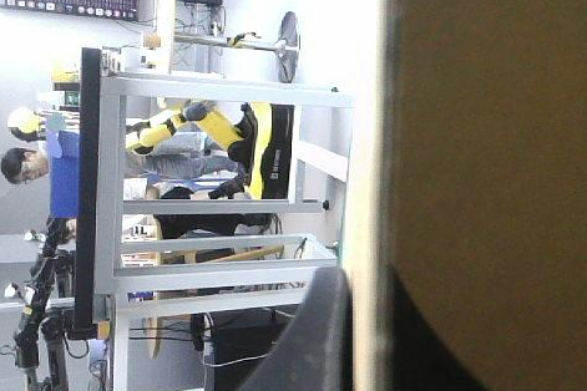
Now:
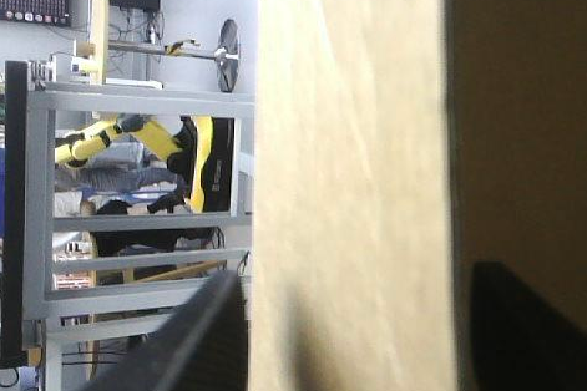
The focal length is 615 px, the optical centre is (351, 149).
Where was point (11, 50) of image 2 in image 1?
[83, 43]
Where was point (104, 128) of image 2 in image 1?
[169, 117]
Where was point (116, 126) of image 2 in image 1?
[181, 115]
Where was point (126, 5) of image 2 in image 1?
[190, 0]
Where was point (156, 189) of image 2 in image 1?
[216, 177]
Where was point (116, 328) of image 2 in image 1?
[178, 305]
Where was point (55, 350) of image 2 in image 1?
[123, 324]
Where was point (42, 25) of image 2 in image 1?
[112, 20]
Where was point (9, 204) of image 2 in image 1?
[83, 184]
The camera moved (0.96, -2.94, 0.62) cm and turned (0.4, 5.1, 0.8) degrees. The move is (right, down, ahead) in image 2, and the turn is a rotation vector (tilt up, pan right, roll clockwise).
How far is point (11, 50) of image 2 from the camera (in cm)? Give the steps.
Match in image 1: (83, 43)
Lens distortion: small
Without the rotation = (83, 43) rotated by (-0.4, -5.1, -0.8) degrees = (14, 47)
Shift in x = 14 − 11 = 3 px, too small to triangulate
Estimated depth ≈ 515.2 cm
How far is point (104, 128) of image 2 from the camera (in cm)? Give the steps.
Match in image 1: (169, 117)
Lens distortion: small
Without the rotation = (169, 117) rotated by (-0.4, -5.1, -0.8) degrees = (107, 123)
Shift in y = 123 − 128 = -5 px, too small to triangulate
Estimated depth ≈ 351.4 cm
